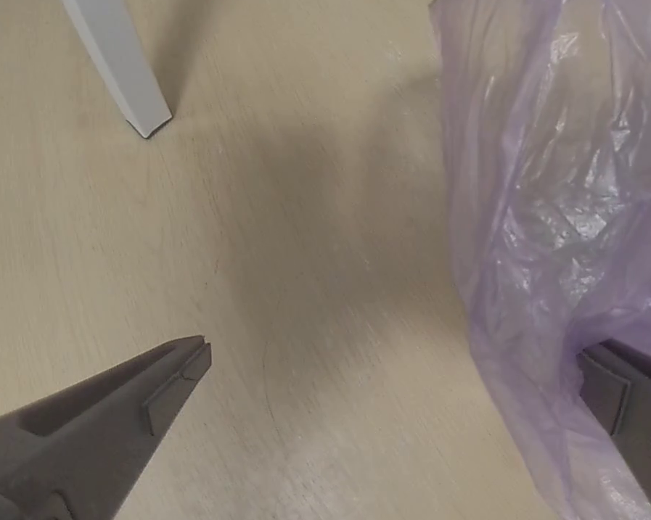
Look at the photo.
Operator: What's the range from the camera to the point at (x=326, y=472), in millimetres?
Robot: 208mm
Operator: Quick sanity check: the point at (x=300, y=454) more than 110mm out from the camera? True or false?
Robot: true
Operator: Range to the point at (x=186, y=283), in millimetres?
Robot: 225mm
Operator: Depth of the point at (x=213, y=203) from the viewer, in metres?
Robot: 0.238m
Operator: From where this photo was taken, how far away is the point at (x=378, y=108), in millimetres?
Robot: 266mm
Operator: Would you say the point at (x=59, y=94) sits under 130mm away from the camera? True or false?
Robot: false
